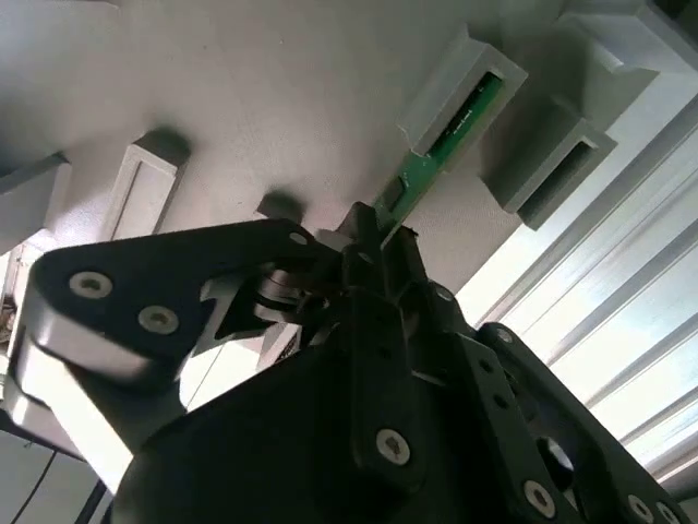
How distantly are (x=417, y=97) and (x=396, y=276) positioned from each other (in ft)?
0.199

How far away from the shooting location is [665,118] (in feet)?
0.494

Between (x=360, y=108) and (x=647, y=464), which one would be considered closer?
(x=360, y=108)

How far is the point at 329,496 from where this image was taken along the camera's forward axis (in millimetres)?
62

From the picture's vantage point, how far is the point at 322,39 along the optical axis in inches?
5.36

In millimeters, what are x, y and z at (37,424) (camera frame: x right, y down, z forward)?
(-56, 30, 78)

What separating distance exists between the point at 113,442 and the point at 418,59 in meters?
0.131

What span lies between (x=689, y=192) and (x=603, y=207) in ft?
0.103

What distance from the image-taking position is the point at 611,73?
0.138 m

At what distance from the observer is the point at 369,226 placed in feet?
0.459

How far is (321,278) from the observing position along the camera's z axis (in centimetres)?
11.7

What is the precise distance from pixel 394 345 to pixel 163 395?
0.144 ft

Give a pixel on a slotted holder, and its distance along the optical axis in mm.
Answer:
(458, 82), 123 mm

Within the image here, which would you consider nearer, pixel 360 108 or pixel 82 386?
pixel 82 386

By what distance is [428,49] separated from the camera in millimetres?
137

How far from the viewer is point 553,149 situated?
0.428 feet

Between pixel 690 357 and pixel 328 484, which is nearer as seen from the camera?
pixel 328 484

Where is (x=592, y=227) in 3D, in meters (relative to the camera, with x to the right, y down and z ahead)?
(0.099, -0.013, 0.173)
